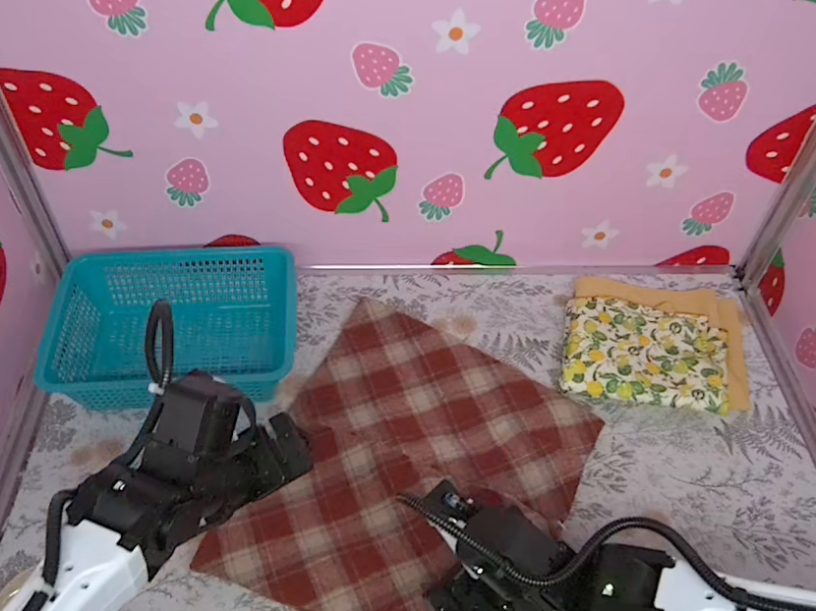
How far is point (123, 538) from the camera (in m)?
0.519
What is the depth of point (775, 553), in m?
0.919
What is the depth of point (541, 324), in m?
1.171
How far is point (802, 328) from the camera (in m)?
1.137
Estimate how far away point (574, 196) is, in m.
1.164
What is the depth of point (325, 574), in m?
0.883
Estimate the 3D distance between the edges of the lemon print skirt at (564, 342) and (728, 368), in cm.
24.5
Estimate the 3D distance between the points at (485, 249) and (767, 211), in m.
0.464
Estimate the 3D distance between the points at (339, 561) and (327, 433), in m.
0.195
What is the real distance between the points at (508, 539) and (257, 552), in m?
0.417
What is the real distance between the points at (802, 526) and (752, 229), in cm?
52.7
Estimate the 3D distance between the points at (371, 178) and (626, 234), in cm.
44.9
